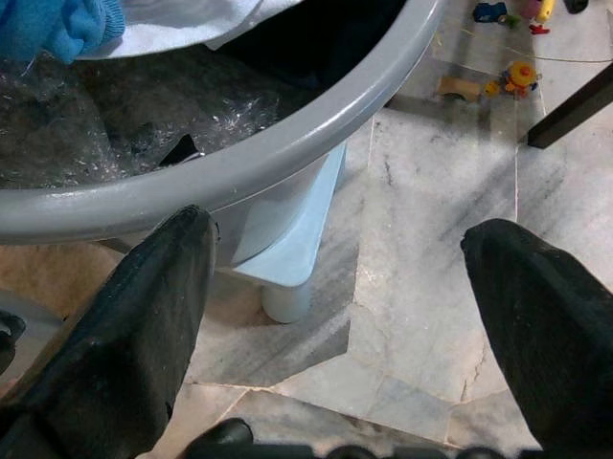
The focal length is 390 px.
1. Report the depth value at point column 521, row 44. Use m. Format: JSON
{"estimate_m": 0.803}
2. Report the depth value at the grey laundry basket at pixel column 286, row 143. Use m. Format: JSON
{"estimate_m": 0.126}
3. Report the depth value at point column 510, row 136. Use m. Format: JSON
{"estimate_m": 0.744}
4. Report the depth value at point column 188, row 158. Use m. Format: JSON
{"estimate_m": 0.180}
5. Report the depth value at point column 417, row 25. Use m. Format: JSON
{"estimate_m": 0.147}
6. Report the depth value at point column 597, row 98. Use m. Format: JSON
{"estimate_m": 0.608}
